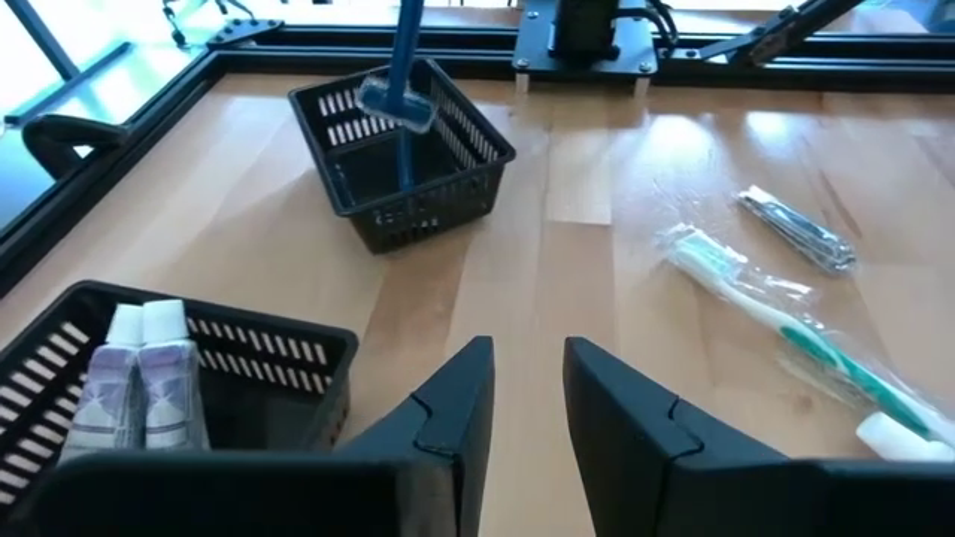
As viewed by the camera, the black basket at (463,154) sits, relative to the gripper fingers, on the left.
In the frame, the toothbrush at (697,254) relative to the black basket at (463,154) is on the right.
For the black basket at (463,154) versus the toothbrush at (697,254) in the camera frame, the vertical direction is up.
